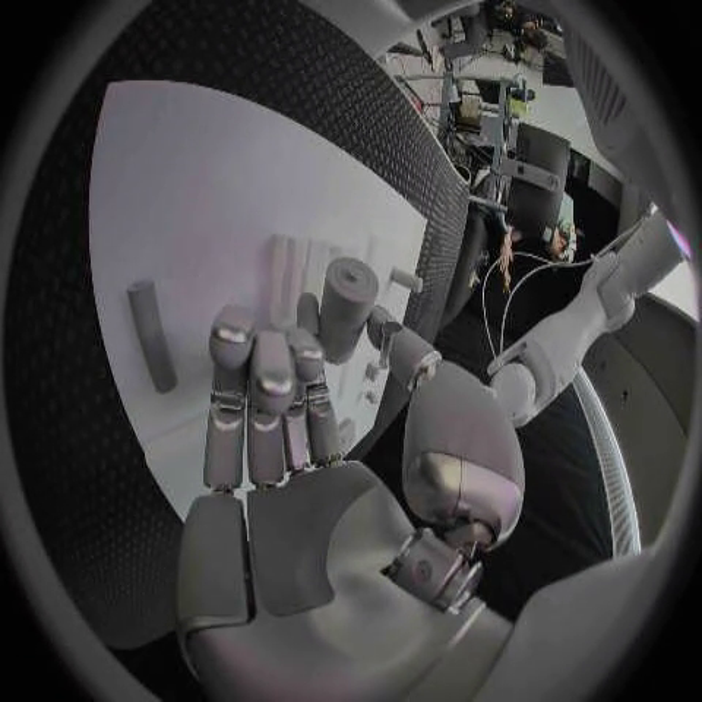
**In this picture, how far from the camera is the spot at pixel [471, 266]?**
122.2 cm.

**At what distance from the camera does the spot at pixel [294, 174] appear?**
11.7 cm.

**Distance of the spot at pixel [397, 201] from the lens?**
22.4 cm.

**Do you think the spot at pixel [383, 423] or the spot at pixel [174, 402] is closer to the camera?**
The spot at pixel [174, 402].

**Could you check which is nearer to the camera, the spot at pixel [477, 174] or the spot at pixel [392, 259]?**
The spot at pixel [392, 259].

